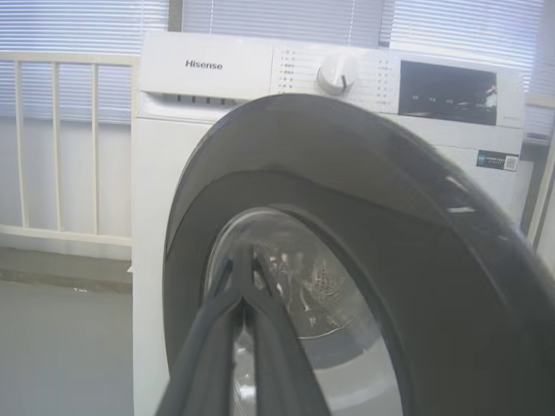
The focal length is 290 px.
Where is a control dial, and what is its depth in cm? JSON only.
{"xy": [337, 71], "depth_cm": 39.2}
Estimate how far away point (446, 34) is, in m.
1.000
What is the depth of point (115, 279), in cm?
114.0
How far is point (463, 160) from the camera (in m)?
0.400
